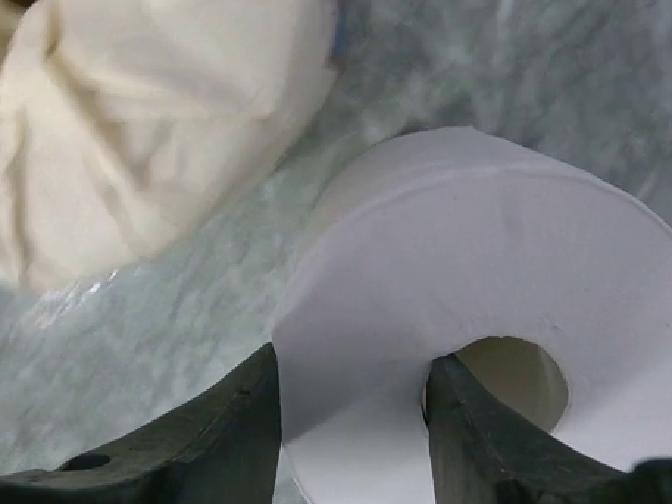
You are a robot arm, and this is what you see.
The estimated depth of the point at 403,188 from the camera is 119 millimetres.
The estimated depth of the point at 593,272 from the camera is 120 millimetres.
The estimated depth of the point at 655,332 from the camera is 124 millimetres.
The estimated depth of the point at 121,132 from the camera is 107 millimetres.
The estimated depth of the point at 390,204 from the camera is 119 millimetres.
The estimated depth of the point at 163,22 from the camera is 104 millimetres.
